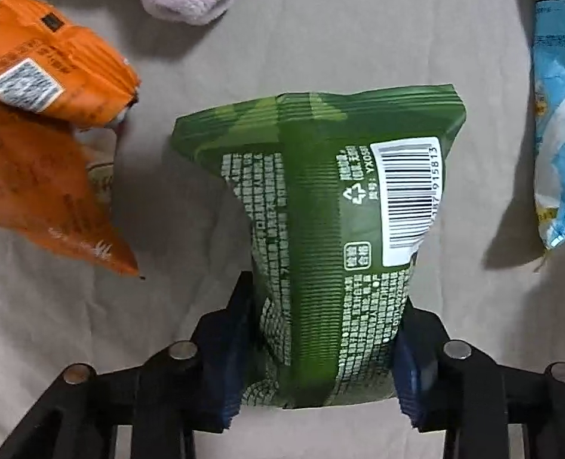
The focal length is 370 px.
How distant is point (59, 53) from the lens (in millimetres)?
78

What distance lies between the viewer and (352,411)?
147 millimetres

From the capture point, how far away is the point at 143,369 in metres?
0.076

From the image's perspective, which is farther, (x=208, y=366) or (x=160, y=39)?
(x=160, y=39)

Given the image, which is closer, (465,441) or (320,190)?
(465,441)

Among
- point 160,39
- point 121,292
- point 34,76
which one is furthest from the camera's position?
point 121,292

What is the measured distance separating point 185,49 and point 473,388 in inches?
4.79

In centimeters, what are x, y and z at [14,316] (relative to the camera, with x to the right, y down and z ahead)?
(-11.6, 4.1, 12.5)

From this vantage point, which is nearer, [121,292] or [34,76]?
[34,76]

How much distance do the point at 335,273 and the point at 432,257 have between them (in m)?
0.065

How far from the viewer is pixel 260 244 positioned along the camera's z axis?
82 mm

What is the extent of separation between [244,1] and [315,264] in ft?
0.276

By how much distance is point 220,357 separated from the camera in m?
0.082

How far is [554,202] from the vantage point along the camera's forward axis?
0.365 feet

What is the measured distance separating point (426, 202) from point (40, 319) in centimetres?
14.9

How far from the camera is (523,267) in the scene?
0.134 meters

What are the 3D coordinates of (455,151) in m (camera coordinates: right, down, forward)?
(0.061, -0.027, 0.118)

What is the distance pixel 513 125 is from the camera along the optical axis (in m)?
0.116

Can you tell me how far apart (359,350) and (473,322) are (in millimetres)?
79

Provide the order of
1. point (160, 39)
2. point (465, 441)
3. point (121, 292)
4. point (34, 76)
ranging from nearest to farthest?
point (465, 441)
point (34, 76)
point (160, 39)
point (121, 292)

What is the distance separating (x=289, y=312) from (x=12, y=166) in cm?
8.4

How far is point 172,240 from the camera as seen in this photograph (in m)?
0.121

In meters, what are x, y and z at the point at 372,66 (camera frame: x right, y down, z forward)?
(0.029, -0.053, 0.108)
